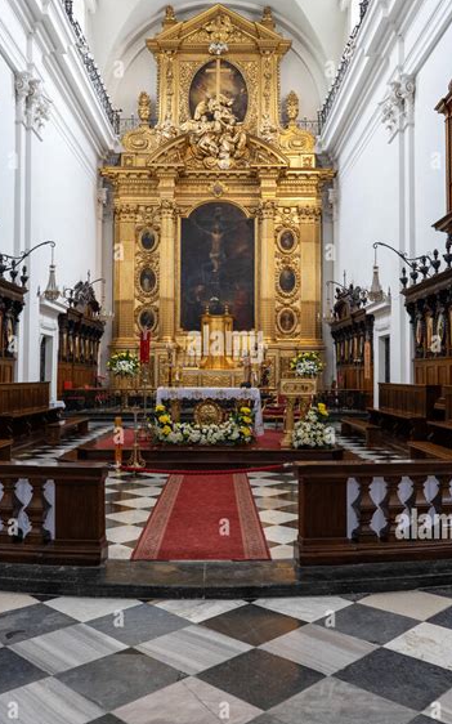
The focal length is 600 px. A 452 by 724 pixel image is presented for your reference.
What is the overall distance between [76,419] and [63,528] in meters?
9.18

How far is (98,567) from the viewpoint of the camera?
3.90 metres

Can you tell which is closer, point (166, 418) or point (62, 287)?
point (166, 418)

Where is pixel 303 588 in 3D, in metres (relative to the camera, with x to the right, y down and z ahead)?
(0.48, 1.39, 3.64)

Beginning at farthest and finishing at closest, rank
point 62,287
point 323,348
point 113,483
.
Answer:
point 323,348 → point 62,287 → point 113,483

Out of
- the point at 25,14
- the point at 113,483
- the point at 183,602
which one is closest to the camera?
the point at 183,602

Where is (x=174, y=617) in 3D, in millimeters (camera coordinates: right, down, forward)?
(-286, 1420, 3272)

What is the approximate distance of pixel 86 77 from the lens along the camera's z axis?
678 inches

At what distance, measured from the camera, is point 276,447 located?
923 centimetres

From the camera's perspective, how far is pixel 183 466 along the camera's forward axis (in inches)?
336

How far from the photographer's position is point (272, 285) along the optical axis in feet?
66.9

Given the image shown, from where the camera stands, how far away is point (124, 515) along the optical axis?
5591mm

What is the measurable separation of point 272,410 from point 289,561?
1152cm

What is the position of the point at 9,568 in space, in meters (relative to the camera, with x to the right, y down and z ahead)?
(-1.41, 1.35, 3.86)

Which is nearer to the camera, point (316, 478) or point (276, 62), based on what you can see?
point (316, 478)

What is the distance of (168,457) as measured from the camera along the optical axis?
29.0 feet

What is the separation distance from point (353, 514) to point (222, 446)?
200 inches

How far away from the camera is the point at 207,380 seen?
17.1 metres

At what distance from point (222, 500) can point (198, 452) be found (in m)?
2.58

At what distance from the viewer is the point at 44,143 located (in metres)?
14.8

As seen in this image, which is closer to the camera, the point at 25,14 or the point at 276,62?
the point at 25,14

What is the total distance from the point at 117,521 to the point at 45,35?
12955mm

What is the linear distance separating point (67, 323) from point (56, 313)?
0.92 metres
